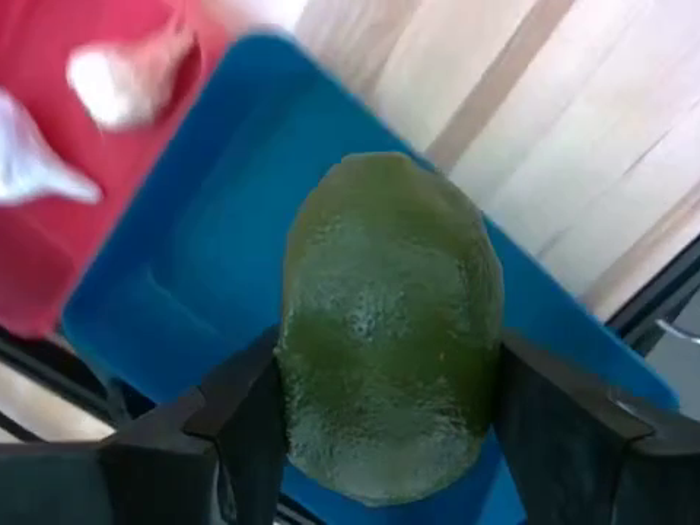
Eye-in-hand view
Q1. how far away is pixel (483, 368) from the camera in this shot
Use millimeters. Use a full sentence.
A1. The camera sees pixel (483, 368) at a depth of 90 mm.

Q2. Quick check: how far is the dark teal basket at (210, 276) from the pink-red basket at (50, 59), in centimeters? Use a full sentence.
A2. A straight line from the dark teal basket at (210, 276) to the pink-red basket at (50, 59) would be 14.7 cm long.

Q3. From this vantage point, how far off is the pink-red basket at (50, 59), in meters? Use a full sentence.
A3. The pink-red basket at (50, 59) appears at a camera distance of 0.253 m.

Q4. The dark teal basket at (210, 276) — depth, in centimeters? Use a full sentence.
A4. In this image, the depth of the dark teal basket at (210, 276) is roughly 29.3 cm.

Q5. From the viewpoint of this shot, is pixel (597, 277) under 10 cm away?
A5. nope

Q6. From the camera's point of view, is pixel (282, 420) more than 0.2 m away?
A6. nope

